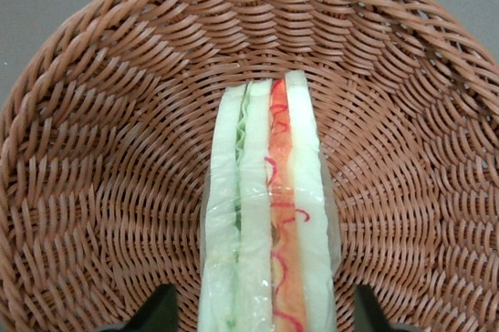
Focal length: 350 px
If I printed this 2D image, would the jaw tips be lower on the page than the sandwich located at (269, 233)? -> Yes.
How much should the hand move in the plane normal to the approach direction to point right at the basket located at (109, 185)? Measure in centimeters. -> Aligning the claw with the basket located at (109, 185) in the gripper's own frame takes 10.3 cm to the left and 4.0 cm up.
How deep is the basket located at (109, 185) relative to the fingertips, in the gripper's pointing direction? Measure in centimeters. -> Around 6.4 cm forward.
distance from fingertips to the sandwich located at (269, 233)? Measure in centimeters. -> It measures 4.4 cm.
